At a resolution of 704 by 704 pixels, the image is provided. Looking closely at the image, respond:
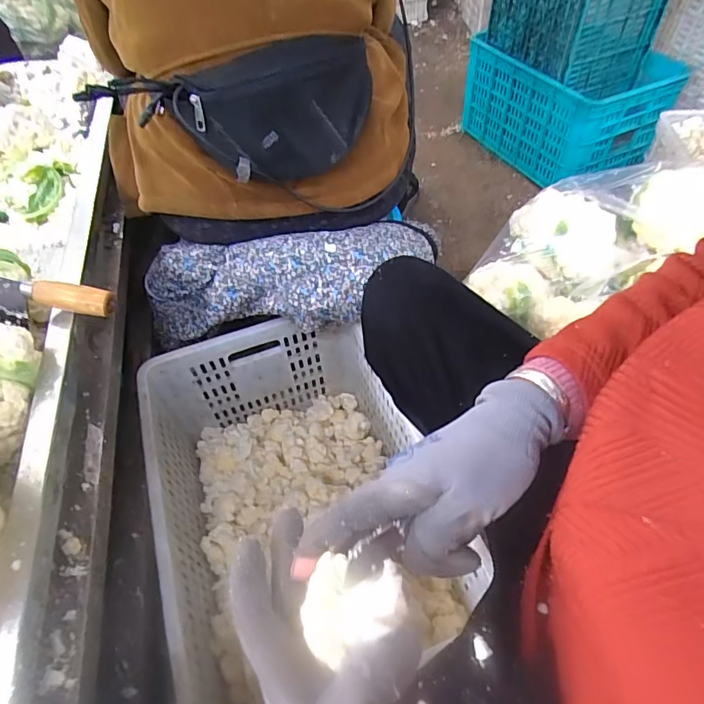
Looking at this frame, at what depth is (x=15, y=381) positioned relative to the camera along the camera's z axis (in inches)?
19.20

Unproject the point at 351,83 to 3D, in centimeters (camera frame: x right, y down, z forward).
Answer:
(0.0, -33.1, 59.0)

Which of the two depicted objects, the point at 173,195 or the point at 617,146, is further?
the point at 617,146

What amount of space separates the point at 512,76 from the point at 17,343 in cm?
142.7

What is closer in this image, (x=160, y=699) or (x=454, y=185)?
(x=160, y=699)

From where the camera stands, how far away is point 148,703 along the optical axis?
506mm

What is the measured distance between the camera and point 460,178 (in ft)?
4.733

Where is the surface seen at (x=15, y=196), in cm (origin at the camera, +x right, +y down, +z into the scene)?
(-56.7, -26.2, 80.5)

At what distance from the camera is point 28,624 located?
0.358m

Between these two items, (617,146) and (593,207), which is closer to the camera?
(593,207)

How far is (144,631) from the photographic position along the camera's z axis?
21.75 inches

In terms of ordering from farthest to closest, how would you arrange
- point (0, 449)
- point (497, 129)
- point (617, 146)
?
1. point (497, 129)
2. point (617, 146)
3. point (0, 449)

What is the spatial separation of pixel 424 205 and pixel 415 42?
1543 millimetres

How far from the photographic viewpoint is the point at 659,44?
49.55 inches

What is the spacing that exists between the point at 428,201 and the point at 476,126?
404 mm

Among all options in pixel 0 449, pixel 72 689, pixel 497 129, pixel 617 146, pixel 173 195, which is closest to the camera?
pixel 72 689

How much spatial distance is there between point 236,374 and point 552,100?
111.0cm

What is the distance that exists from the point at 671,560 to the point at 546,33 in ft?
4.586

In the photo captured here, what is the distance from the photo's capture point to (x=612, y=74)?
4.217 feet

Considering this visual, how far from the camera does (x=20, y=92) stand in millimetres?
1215

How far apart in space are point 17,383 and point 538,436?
0.498m

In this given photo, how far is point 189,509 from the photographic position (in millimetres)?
705

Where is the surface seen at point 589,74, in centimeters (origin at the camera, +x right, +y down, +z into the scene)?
(62.6, -73.1, 125.8)
